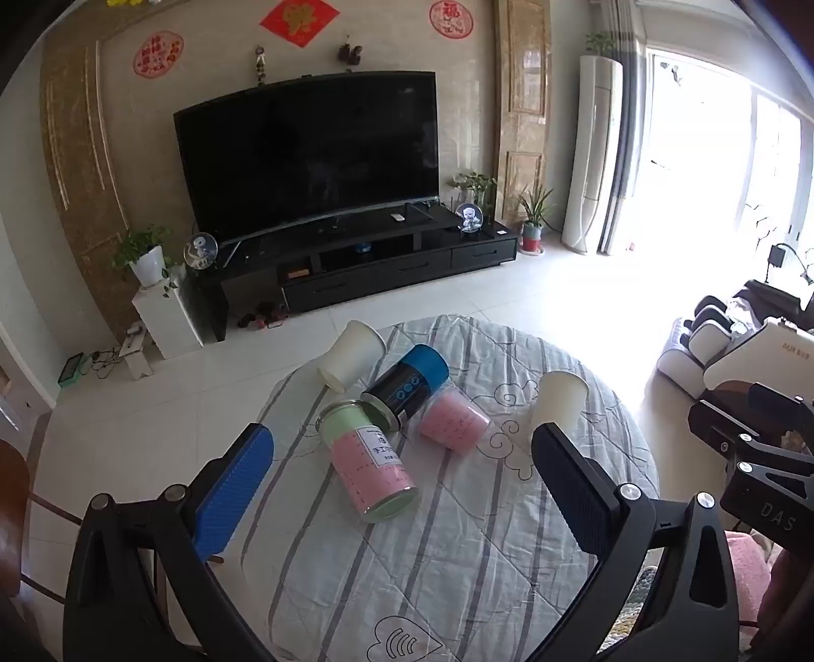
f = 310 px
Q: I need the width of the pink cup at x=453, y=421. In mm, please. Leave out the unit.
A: 72
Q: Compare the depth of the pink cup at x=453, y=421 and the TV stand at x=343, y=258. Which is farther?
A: TV stand
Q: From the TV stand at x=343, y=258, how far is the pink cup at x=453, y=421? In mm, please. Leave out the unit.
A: 1543
